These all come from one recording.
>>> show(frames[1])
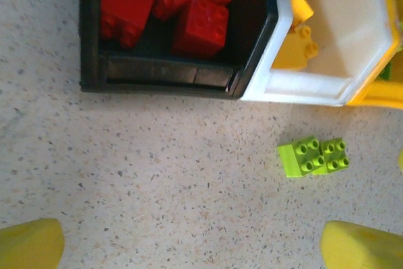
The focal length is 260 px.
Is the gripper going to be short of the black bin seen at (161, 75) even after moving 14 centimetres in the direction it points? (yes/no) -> no
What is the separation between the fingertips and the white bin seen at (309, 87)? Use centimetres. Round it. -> roughly 19 centimetres
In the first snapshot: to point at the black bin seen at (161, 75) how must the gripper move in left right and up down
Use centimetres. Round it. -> 2 centimetres to the left / 3 centimetres up
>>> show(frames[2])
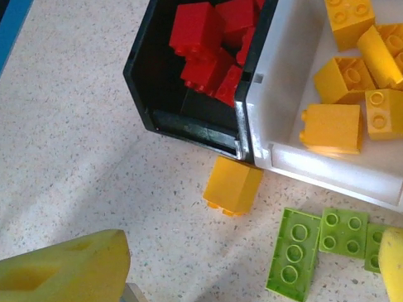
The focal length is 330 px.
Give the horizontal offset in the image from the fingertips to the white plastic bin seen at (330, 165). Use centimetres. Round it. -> 5 centimetres to the right
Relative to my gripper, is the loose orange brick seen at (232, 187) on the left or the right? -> left
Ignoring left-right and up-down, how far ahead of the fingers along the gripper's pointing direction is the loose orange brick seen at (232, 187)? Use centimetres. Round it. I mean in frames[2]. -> roughly 14 centimetres
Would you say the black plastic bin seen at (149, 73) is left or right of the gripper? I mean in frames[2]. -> left
